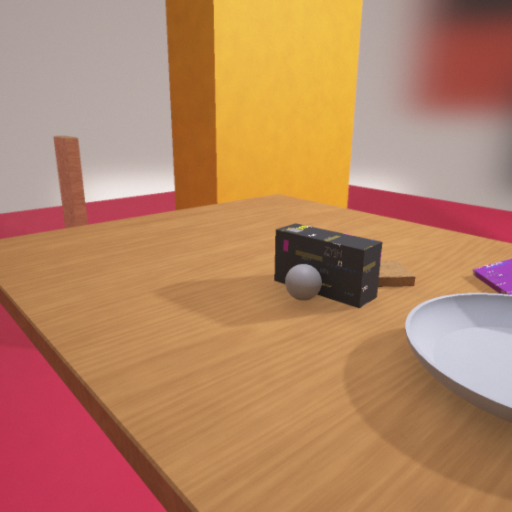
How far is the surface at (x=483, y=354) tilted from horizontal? Approx. 0 deg.
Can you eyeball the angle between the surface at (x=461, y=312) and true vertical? Approx. 46 deg.
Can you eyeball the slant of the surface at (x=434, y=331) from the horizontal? Approx. 34 deg.
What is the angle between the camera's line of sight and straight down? Approx. 71 deg.
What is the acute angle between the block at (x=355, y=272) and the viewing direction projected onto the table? Approx. 49 deg.
